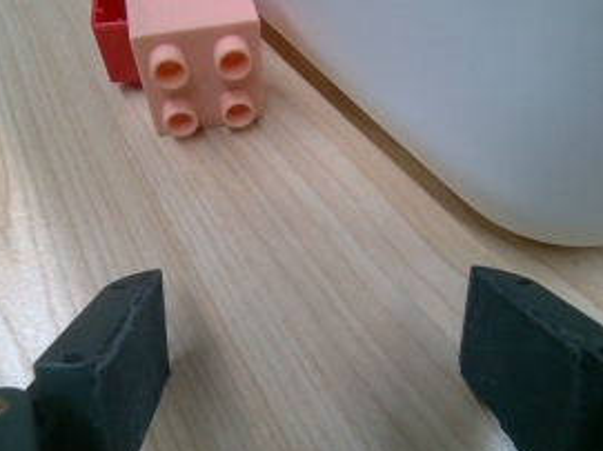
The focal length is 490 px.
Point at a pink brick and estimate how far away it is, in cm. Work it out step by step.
Pixel: (199, 63)
Edge pixels: (139, 68), (261, 68)
Size in pixels = 261 − 139 = 122 px
True size ≈ 3.1 cm
Depth = focal length × true size ÷ size in pixels = 490 × 3.1 ÷ 122 = 12.5 cm
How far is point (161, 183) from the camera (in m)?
0.13
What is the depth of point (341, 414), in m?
0.10
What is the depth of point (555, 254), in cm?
12.1
